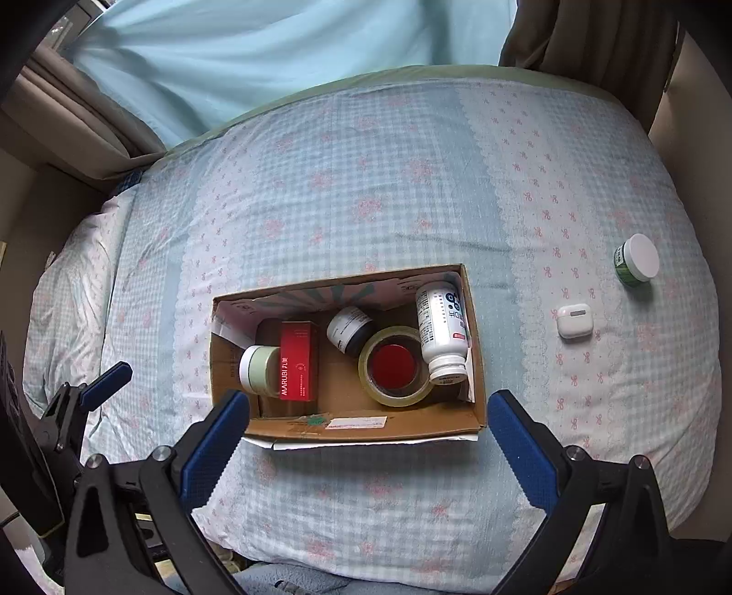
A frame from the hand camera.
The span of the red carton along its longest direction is 103 mm.
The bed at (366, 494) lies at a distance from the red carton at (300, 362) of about 205 mm.
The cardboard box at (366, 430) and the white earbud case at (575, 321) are 295 mm apart.
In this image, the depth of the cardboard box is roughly 269 mm.
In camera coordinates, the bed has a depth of 324 mm.
